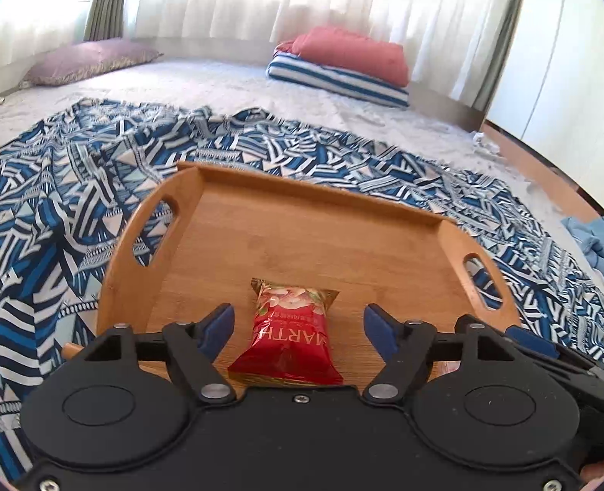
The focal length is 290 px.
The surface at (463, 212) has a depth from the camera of 18.0 inches.
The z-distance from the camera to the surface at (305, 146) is 19.0 inches.
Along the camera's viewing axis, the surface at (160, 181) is 11.9 inches out.
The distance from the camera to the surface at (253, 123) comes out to 20.3 inches.
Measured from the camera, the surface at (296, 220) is 12.0 inches away.
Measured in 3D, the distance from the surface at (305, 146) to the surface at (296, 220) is 9.1 inches.
